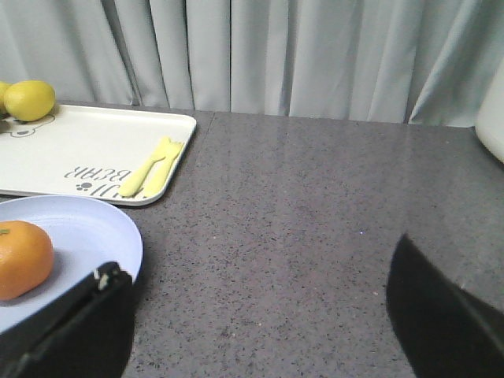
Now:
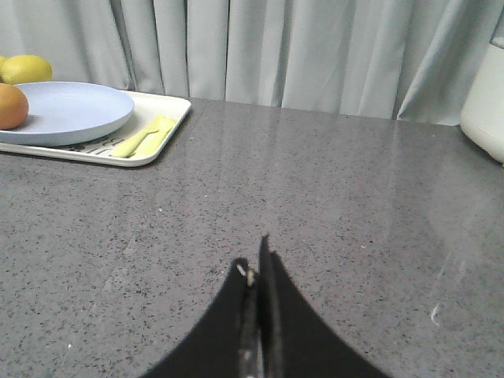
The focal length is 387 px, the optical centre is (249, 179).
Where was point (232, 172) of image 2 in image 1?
[241, 205]
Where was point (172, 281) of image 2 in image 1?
[183, 348]
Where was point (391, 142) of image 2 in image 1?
[403, 153]
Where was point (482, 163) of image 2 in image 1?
[498, 174]
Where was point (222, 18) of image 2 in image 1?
[223, 30]
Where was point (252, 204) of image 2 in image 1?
[261, 245]
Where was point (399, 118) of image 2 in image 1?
[411, 122]
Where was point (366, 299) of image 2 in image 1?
[379, 359]
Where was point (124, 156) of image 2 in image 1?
[132, 193]
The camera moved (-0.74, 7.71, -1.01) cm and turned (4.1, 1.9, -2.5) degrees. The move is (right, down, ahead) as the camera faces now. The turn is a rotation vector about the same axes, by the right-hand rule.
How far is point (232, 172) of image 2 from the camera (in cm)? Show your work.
Match in image 1: (241, 205)
Lens distortion: small
Corrected for the turn = (241, 205) rotated by (-4.1, -1.9, 2.5) degrees = (226, 232)
Shift in y = 232 - 172 = 60 px
Pixels from centre = 232 - 179 = 53 px
Depth = (focal length × move down - pixels from centre × move ahead) / shift = (387 × 7.71 - 53 × (-1.01)) / 60 = (2983.77 - (-53.53)) / 60 = 3037.3 / 60 = 50.6 cm
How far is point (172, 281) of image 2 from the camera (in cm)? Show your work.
Match in image 1: (183, 348)
Lens distortion: small
Corrected for the turn = (183, 348) rotated by (-4.1, -1.9, 2.5) degrees = (159, 380)
Shift in y = 380 - 281 = 99 px
Pixels from centre = 380 - 179 = 201 px
Depth = (focal length × move down - pixels from centre × move ahead) / shift = (387 × 7.71 - 201 × (-1.01)) / 99 = (2983.77 - (-203.01)) / 99 = 3186.78 / 99 = 32.2 cm
